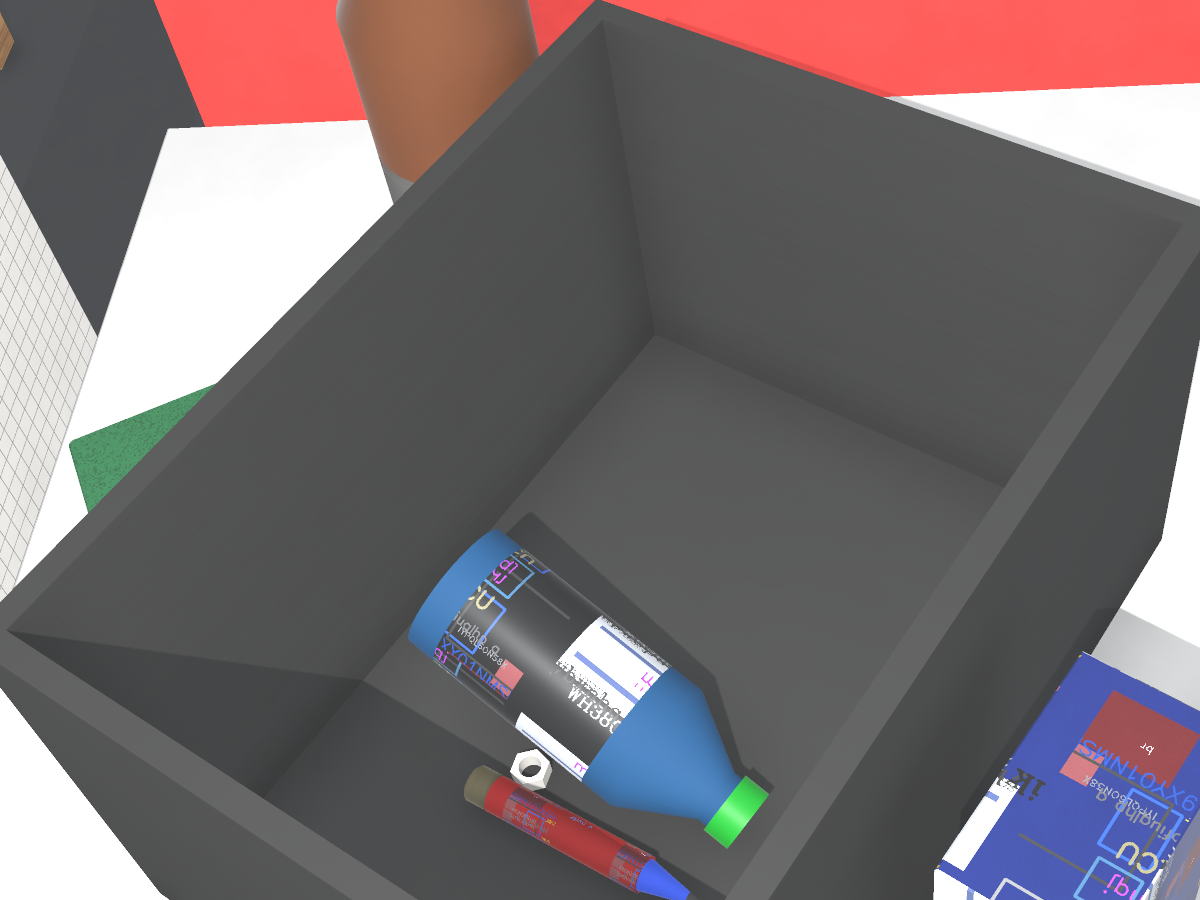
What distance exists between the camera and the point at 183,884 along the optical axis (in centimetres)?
76.3

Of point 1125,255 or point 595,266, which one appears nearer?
point 1125,255

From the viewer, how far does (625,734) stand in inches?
30.29

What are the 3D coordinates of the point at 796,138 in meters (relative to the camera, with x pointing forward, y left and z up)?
(0.799, -0.087, 0.138)

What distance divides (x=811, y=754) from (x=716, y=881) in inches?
2.94

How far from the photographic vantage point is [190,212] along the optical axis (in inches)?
43.54

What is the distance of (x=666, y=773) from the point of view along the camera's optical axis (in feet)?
2.53

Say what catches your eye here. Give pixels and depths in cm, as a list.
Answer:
- nut [528,761]: 83.4 cm

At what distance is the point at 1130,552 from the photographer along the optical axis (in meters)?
0.82

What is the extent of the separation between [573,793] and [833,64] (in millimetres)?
550

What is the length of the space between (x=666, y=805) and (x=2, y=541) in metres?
0.61

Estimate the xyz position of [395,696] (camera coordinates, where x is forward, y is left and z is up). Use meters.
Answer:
(0.870, 0.099, -0.119)

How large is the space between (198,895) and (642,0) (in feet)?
2.07

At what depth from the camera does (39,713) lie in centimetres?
67.0

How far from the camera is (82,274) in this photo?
8.051ft

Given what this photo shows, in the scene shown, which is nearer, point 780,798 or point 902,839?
point 902,839

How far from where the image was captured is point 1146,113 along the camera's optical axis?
41.23 inches

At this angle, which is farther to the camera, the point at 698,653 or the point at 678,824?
the point at 698,653
